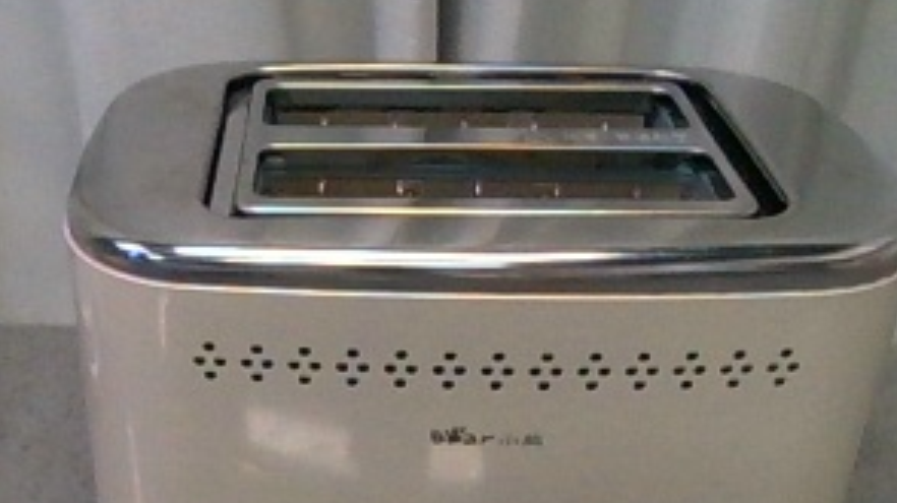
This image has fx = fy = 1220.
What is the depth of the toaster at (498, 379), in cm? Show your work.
True size ≈ 22.6 cm
Edge pixels: (86, 379), (877, 379)
Apparent size = 877 - 86 = 791 px
Distance from the camera = focal length · true size / apparent size = 1220 · 22.6 / 791 = 34.9 cm
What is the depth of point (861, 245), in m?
0.322
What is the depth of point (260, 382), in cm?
33.8
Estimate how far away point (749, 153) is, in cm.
37.6
